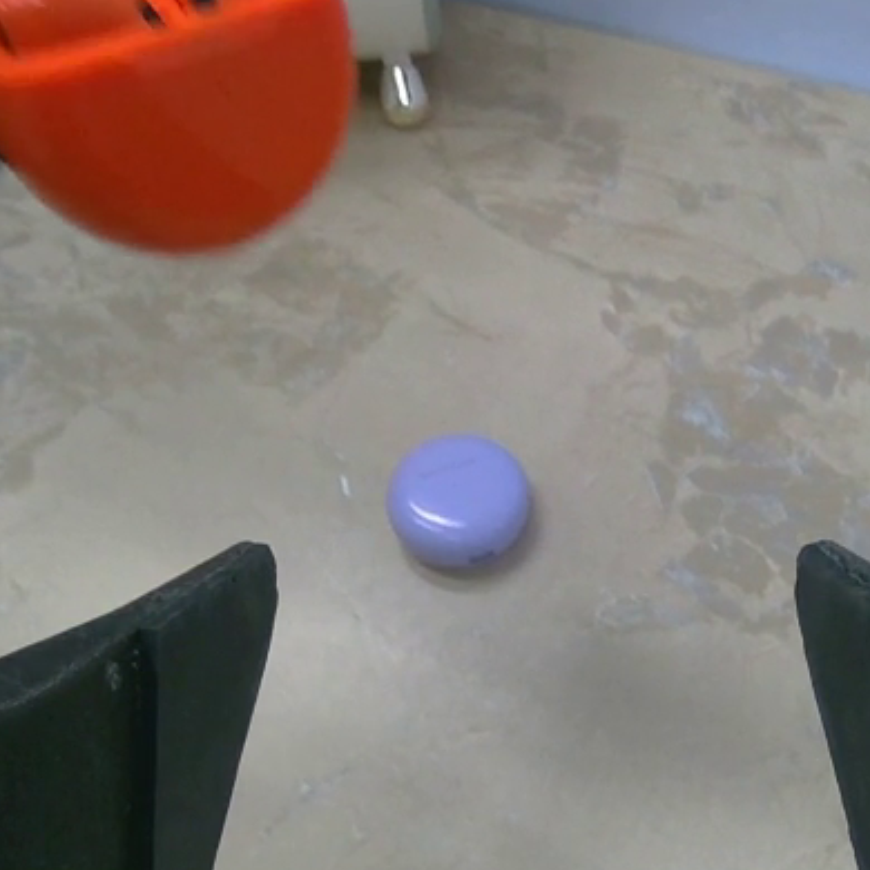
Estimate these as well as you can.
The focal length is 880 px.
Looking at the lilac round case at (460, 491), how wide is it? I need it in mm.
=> 49
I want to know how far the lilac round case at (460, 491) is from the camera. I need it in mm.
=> 300
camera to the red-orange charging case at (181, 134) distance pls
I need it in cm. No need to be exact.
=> 11
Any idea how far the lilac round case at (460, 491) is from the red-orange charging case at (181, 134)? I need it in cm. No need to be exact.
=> 20
